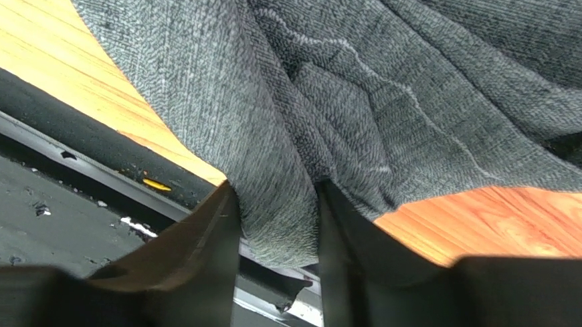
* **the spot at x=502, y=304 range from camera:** 33 millimetres
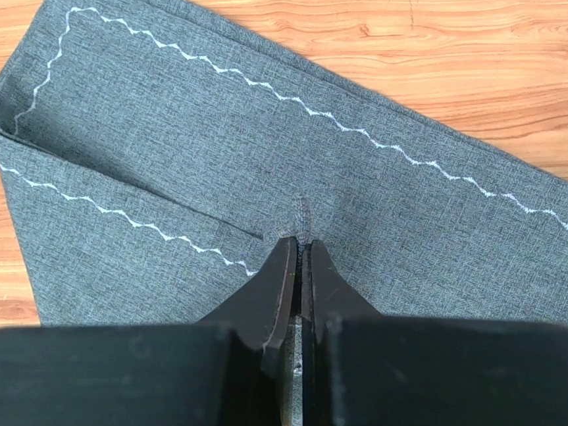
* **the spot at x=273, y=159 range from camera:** 268 millimetres
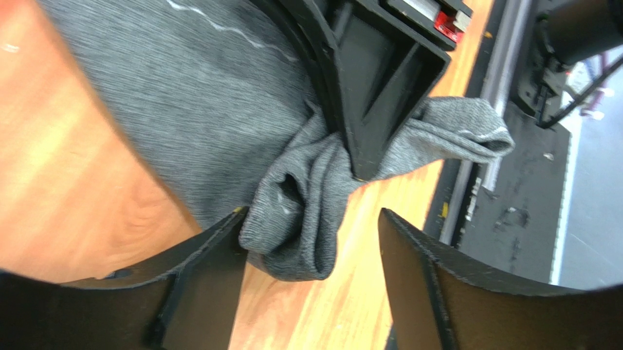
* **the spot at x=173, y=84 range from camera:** 164 millimetres
